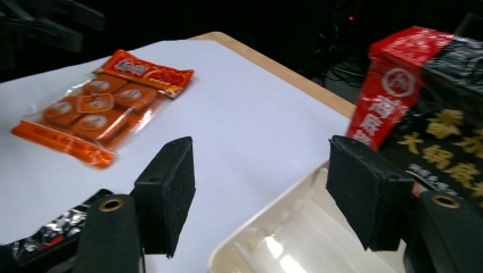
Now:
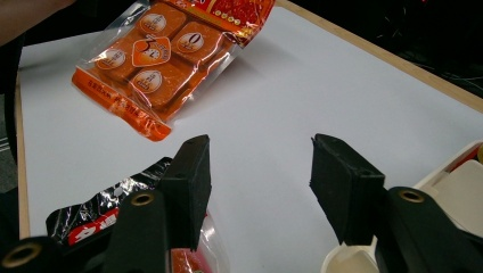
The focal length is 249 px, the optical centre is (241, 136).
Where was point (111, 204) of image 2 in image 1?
[55, 233]
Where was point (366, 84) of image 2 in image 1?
[277, 108]
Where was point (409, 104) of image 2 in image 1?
[309, 122]
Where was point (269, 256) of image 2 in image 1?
[188, 257]
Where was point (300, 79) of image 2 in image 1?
[224, 107]
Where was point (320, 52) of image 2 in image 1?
[243, 82]
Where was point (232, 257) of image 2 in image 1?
[159, 262]
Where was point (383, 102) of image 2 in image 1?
[289, 123]
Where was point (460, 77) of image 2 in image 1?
hidden
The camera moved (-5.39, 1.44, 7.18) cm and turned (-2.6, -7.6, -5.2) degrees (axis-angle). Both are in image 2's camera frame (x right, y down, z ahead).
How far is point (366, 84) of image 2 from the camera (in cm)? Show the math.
Match in image 1: (277, 108)
Lens distortion: small
With the camera's turn undone = (277, 108) rotated by (2.6, 7.6, 5.2) degrees = (315, 101)
Disparity in x = 315 - 366 = -51 px
Pixels from centre = 315 - 241 = 74 px
Depth = (focal length * move right - pixels from centre * move ahead) / disparity = (249 * (-5.39) - 74 * 7.18) / (-51) = (-1342.11 - 531.32) / (-51) = -1873.43 / (-51) = 36.7 cm
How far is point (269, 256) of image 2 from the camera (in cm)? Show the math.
Match in image 1: (188, 257)
Lens distortion: small
With the camera's turn undone = (188, 257) rotated by (2.6, 7.6, 5.2) degrees = (213, 237)
Disparity in x = 213 - 269 = -56 px
Pixels from centre = 213 - 241 = -28 px
Depth = (focal length * move right - pixels from centre * move ahead) / disparity = (249 * (-5.39) - (-28) * 7.18) / (-56) = (-1342.11 - (-201.04)) / (-56) = -1141.07 / (-56) = 20.4 cm
